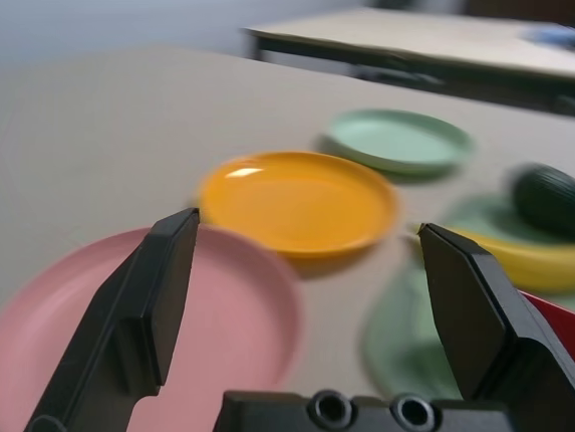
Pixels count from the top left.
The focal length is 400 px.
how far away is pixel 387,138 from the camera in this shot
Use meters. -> Close to 0.542 m.
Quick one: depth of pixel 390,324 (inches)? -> It's 11.1 in away.
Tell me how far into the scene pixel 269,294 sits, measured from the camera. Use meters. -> It's 0.294 m away.
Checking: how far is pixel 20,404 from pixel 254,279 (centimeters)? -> My estimate is 16.1 cm.
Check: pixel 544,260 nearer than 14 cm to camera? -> no
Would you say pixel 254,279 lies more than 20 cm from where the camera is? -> yes
